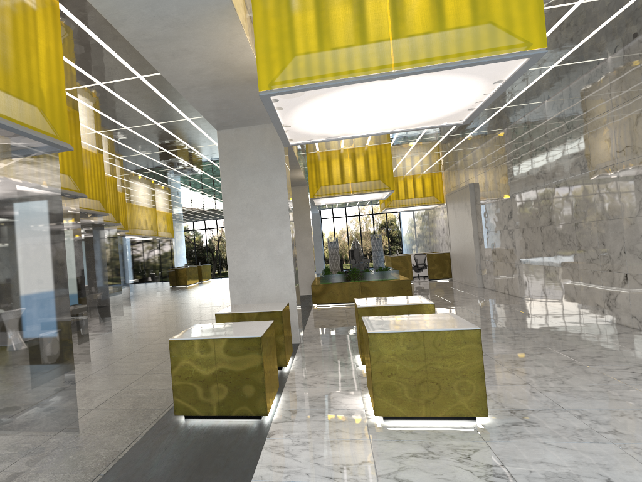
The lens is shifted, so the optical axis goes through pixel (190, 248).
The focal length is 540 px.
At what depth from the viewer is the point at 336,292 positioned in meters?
20.6

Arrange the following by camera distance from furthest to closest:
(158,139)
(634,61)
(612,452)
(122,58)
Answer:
1. (158,139)
2. (634,61)
3. (122,58)
4. (612,452)

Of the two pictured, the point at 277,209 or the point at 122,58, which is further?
the point at 277,209

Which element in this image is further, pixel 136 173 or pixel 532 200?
pixel 136 173

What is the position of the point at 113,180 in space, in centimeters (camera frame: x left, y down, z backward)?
(327, -289, -2255)

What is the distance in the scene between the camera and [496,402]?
7184mm

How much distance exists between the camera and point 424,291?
23.5 m

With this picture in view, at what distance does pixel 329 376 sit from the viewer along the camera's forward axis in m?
9.32

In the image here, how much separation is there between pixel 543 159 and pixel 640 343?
288 inches

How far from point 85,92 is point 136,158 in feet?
25.0

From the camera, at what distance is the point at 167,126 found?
1474cm

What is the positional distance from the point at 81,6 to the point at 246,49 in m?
2.50

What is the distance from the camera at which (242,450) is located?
242 inches

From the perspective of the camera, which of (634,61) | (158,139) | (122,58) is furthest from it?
(158,139)

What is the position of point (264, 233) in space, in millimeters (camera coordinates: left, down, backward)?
(-1807, -375, -13073)

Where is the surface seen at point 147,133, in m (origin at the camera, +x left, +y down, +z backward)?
(1.25, -3.32, -15.35)

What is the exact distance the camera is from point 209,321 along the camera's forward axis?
60.8 ft

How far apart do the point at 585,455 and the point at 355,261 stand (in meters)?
18.8

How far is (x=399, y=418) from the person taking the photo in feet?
22.0

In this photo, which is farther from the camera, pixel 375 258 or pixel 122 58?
pixel 375 258

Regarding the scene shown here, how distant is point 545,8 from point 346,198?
494 inches

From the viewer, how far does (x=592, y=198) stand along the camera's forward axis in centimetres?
1294

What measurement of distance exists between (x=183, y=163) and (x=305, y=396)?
45.3 feet
